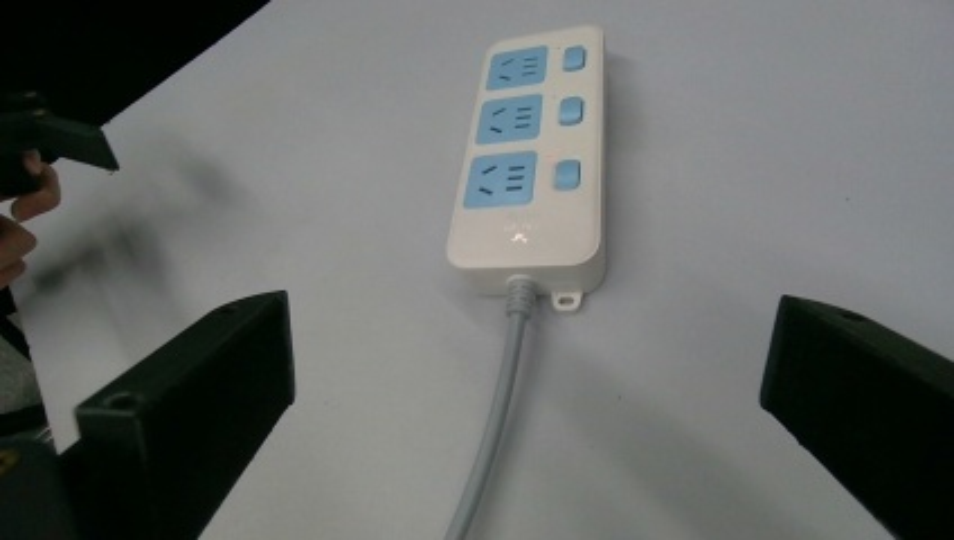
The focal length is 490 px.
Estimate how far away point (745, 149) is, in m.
0.242
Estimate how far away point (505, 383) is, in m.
0.206
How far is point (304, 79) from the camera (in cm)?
40.5
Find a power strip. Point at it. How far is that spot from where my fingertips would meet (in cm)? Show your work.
Where the fingertips would meet: pixel (514, 298), depth ≈ 11.2 cm
Power strip: pixel (527, 208), depth ≈ 22.8 cm
Ahead = object depth - fingertip depth = 22.8 - 11.2 = 11.6 cm
Right of the fingertips ≈ 1.5 cm
Down from the fingertips ≈ -3.5 cm
Straight-line distance = √(ahead² + right² + down²) = √(11.6² + 1.5² + (-3.5)²) = 12.2 cm
